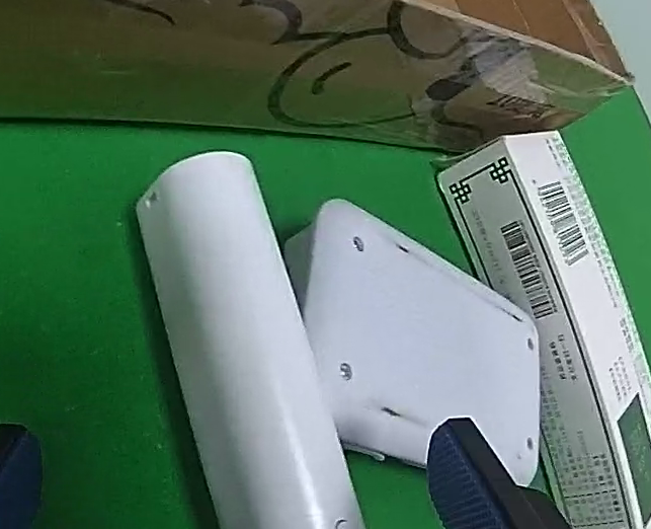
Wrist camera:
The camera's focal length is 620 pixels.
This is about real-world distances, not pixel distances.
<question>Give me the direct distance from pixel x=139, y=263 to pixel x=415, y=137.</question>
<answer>Around 14.1 cm.</answer>
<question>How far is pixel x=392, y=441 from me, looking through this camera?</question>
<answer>Around 17.3 cm.</answer>
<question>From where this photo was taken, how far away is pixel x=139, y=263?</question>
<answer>Around 16.2 cm.</answer>
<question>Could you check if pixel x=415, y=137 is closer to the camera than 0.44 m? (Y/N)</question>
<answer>Y.</answer>
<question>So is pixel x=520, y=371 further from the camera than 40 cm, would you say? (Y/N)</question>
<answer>N.</answer>
